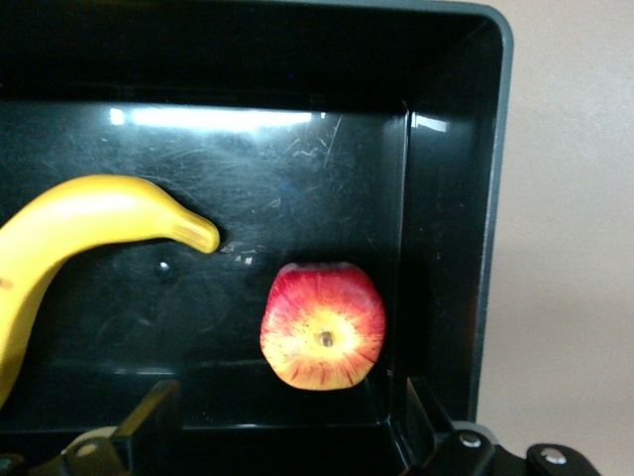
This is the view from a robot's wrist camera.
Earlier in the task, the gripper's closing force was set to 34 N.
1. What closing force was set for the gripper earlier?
34 N
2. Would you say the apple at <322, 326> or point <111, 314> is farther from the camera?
point <111, 314>
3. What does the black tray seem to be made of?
It seems to be made of smooth, shiny plastic.
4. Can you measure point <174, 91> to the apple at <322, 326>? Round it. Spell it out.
sixteen centimetres
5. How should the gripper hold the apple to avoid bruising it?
Gently, around its sides
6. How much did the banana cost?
Can't tell from the photo
